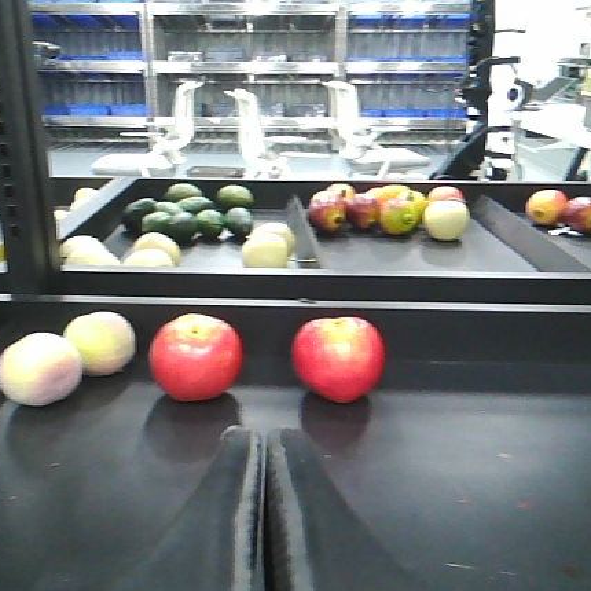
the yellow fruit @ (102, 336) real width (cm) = 6.7
